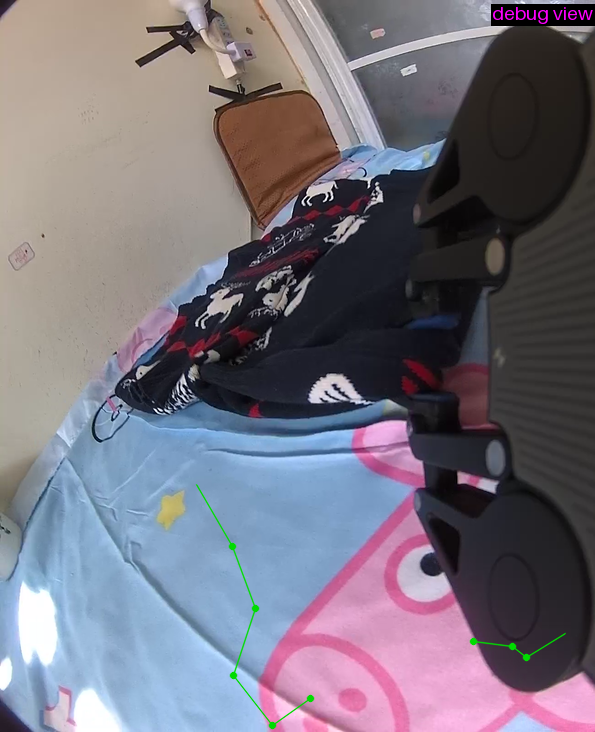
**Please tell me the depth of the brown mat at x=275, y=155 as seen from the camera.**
The brown mat at x=275, y=155 sits about 563 mm away.

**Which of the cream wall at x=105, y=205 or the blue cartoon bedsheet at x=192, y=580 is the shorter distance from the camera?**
The blue cartoon bedsheet is nearer the lens.

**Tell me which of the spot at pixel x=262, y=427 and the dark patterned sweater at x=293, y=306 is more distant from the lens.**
My answer is the dark patterned sweater at x=293, y=306.

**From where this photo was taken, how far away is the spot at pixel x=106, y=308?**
About 386 mm.

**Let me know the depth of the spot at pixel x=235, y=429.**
212 mm or so.

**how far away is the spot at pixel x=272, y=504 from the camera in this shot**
That's 160 mm.

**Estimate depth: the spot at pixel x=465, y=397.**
The camera is 150 mm from the spot at pixel x=465, y=397.

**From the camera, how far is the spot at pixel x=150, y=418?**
It's about 269 mm away.

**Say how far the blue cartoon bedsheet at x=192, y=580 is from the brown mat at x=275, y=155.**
Somewhere around 653 mm.

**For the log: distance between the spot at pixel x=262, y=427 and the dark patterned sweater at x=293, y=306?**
That's roughly 102 mm.

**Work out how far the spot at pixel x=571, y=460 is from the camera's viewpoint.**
Close to 40 mm.

